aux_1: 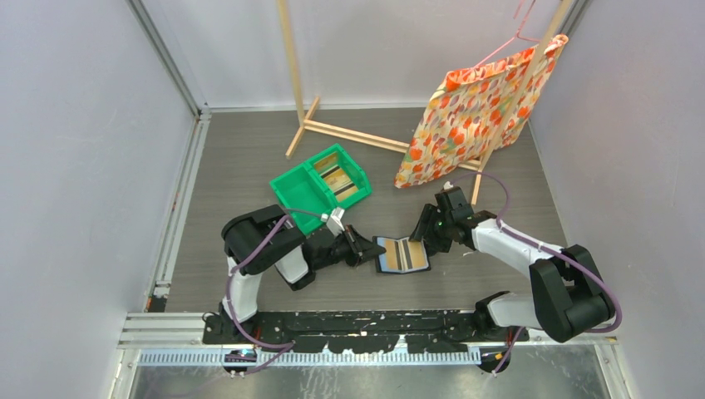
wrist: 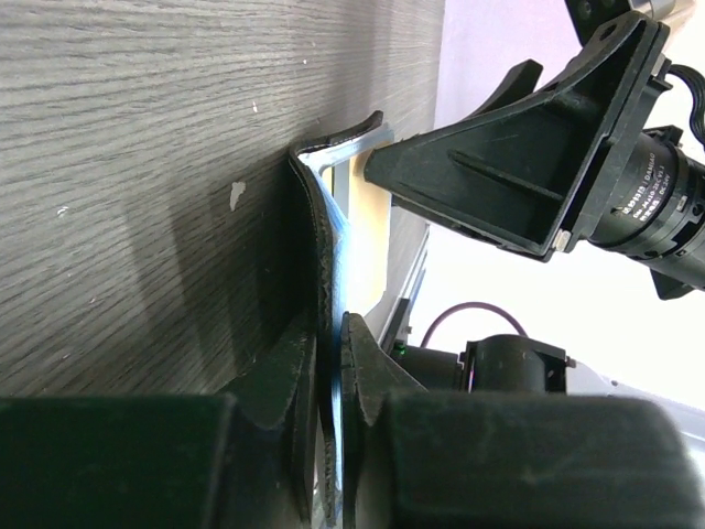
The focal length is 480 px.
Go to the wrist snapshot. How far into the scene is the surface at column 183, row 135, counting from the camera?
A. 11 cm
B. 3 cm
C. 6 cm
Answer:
A. 11 cm
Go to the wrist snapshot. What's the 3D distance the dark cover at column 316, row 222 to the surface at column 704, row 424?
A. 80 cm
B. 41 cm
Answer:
B. 41 cm
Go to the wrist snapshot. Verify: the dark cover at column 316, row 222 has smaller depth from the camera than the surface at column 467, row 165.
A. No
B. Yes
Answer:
B. Yes
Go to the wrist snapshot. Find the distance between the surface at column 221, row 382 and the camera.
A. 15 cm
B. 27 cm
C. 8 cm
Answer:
A. 15 cm
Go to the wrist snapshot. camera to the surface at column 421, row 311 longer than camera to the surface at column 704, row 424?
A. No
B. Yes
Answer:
B. Yes
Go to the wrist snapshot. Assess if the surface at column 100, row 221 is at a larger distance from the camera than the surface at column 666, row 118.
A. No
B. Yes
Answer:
A. No
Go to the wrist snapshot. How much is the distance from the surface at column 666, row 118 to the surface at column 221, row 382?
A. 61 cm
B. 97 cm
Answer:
A. 61 cm
